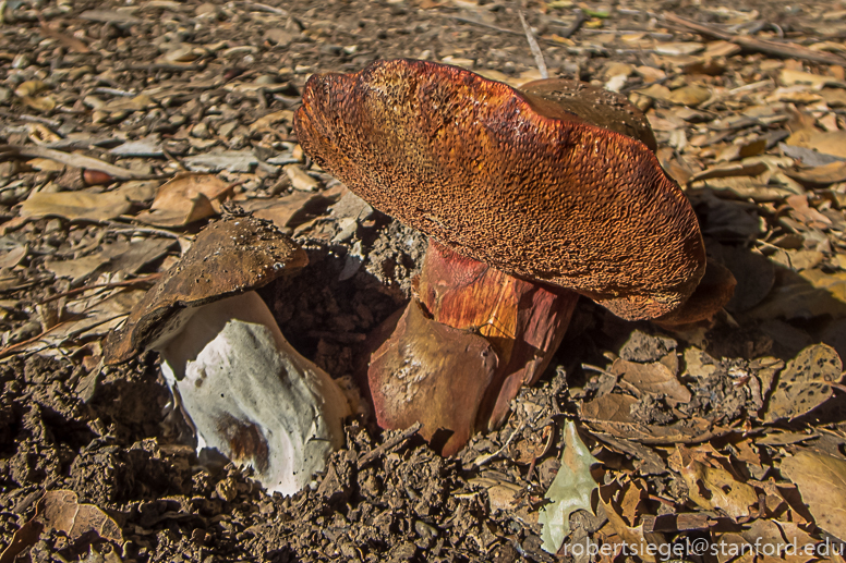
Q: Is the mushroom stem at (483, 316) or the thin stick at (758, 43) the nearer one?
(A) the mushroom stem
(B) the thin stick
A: A
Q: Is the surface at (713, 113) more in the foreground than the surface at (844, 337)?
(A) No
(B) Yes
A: A
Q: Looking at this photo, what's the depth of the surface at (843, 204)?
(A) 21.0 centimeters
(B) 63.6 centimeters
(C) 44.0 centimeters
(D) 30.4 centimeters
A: D
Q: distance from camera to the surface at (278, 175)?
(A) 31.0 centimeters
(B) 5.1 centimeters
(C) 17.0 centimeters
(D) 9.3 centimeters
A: A
